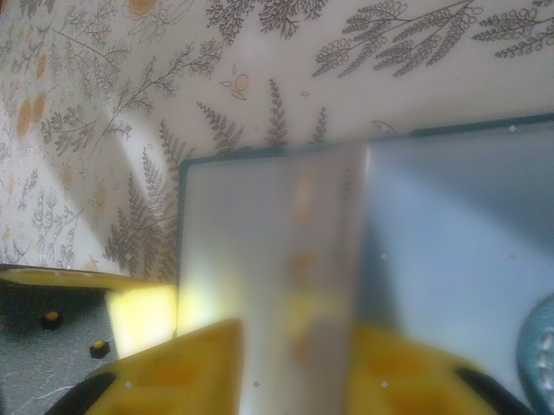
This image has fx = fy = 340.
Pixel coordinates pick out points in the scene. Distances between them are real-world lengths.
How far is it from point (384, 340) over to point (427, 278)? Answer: Approx. 0.023 m.
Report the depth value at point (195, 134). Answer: Approx. 0.154 m.
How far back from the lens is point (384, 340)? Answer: Approx. 0.076 m.
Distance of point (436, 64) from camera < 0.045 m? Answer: No.
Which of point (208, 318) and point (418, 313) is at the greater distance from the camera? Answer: Point (208, 318).
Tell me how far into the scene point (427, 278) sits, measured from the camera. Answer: Approx. 0.088 m.
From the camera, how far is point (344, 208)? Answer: Approx. 0.073 m.
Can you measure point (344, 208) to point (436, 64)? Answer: Approx. 0.052 m.
